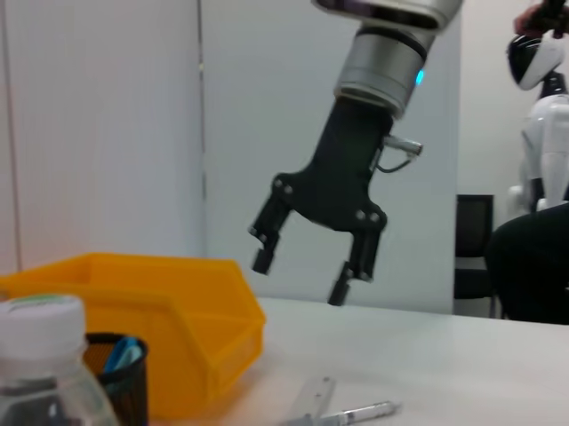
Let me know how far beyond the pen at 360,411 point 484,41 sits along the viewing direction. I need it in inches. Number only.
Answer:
83.8
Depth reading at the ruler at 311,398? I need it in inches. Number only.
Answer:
20.0
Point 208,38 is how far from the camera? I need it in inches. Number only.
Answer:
34.3
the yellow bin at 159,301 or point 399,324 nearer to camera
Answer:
yellow bin at 159,301
